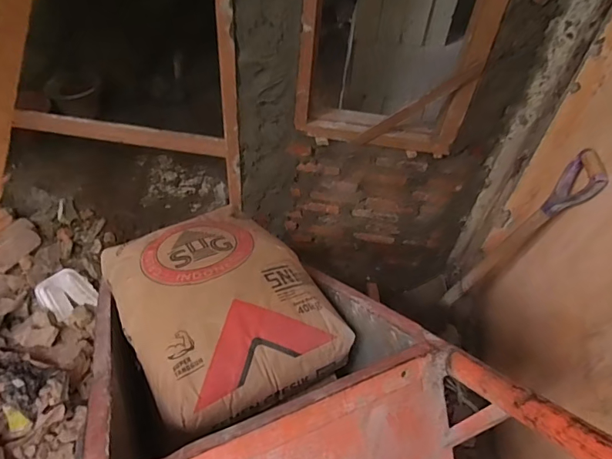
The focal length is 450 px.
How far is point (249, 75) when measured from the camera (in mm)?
1265

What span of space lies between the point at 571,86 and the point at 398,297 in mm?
939

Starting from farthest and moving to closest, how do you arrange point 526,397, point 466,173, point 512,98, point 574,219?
1. point 466,173
2. point 512,98
3. point 574,219
4. point 526,397

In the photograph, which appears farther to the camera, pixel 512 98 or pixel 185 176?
pixel 185 176

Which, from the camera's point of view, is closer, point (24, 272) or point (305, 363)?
point (305, 363)

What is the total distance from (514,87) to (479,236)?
556mm

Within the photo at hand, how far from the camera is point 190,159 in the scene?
6.994 feet

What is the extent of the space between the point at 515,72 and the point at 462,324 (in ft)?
2.804

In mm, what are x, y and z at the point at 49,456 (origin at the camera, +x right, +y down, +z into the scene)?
(-673, 596, 1179)

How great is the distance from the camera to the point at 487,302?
1436 millimetres

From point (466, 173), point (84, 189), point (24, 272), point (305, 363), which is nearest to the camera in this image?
point (305, 363)

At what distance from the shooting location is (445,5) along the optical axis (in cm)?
134.1

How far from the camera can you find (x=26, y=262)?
5.299ft

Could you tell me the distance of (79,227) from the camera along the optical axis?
178.5 centimetres

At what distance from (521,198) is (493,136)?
200 mm

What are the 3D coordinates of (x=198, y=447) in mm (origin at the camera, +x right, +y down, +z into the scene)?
(-132, 266, 549)

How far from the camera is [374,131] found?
137.5 cm

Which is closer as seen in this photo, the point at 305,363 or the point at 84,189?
the point at 305,363

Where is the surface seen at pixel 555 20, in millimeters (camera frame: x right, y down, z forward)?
(602, -505, 1083)

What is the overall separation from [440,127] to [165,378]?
3.346ft

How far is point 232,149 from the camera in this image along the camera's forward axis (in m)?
1.477

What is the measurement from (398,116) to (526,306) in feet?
2.140

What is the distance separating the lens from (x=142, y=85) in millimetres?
2210
